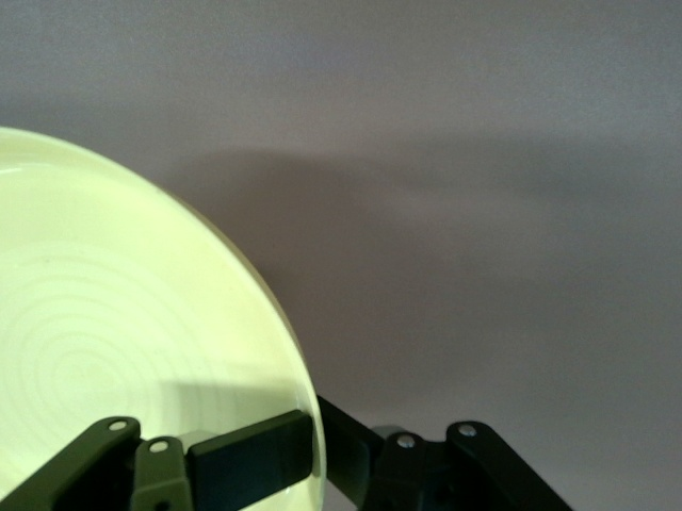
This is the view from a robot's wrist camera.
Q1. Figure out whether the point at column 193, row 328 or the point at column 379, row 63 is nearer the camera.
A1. The point at column 193, row 328

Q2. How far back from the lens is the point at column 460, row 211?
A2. 26.5 cm

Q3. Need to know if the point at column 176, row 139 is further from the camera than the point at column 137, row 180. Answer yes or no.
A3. Yes

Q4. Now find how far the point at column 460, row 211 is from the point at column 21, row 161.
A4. 22.3 cm

